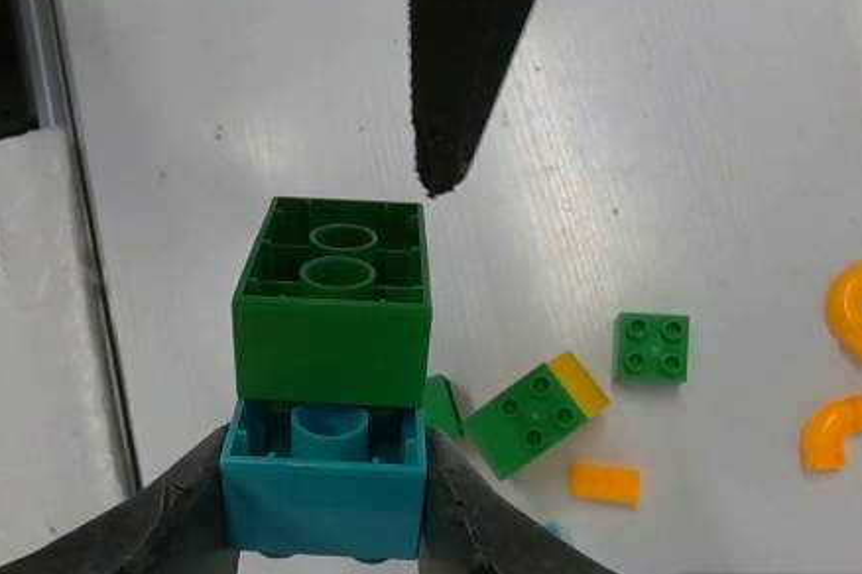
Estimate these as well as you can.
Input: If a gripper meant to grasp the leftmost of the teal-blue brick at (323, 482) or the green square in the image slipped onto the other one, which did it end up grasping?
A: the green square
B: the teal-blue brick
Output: A
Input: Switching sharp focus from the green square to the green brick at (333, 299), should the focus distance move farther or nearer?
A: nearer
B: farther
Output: A
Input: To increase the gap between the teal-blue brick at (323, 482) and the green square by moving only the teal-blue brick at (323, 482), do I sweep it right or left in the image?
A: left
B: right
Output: A
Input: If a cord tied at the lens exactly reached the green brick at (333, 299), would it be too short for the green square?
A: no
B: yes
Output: B
